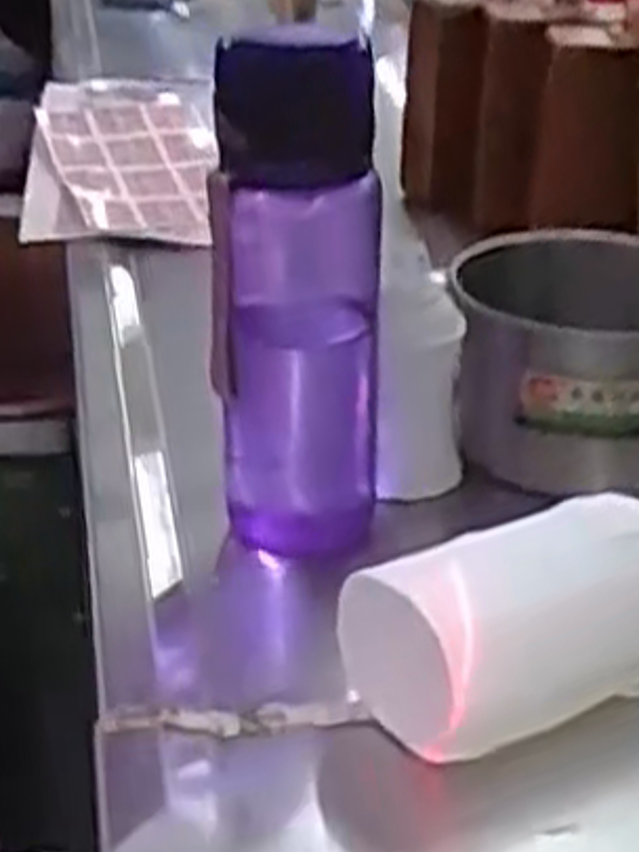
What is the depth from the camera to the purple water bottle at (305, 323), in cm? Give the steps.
Edges: (296, 27), (296, 555)
Real size across the line of sight ≈ 23.5 cm
Size in pixels = 555 - 27 = 528 px
Focal length ≈ 1470 px
Depth = focal length × real size / size in pixels = 1470 × 23.5 / 528 = 65.4 cm
